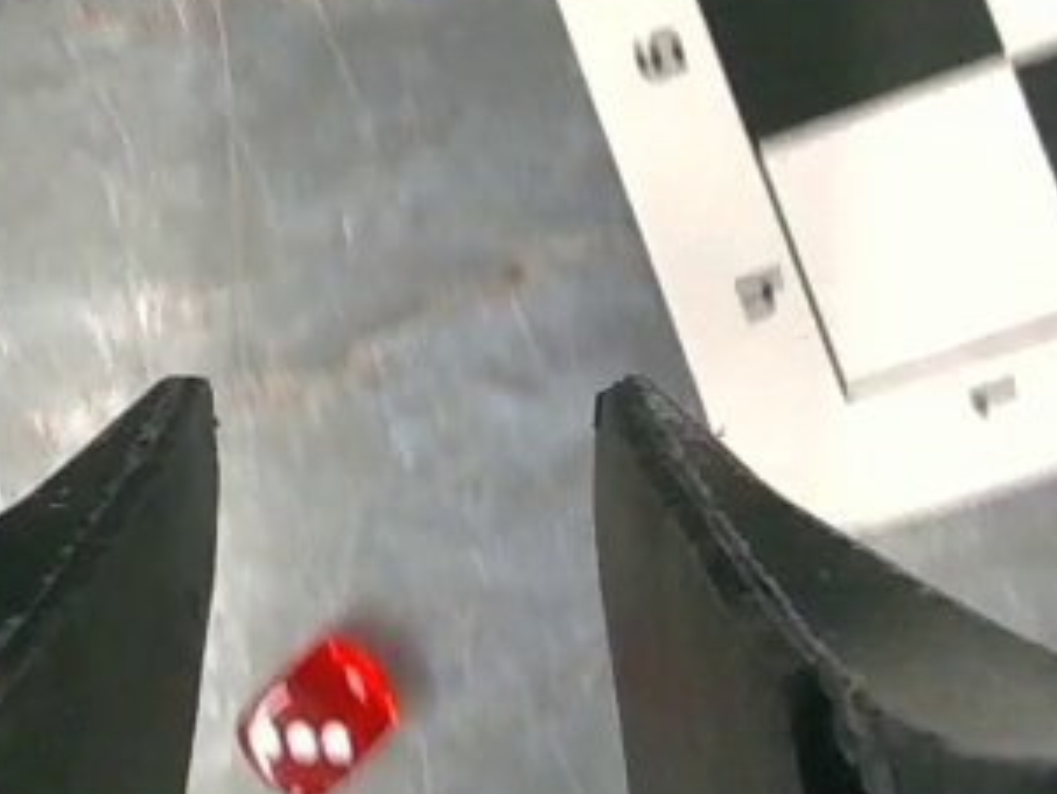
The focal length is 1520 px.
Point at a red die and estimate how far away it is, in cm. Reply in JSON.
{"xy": [320, 718], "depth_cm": 22.2}
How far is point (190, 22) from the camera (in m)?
0.24
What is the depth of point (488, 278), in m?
0.23
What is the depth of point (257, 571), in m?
0.24
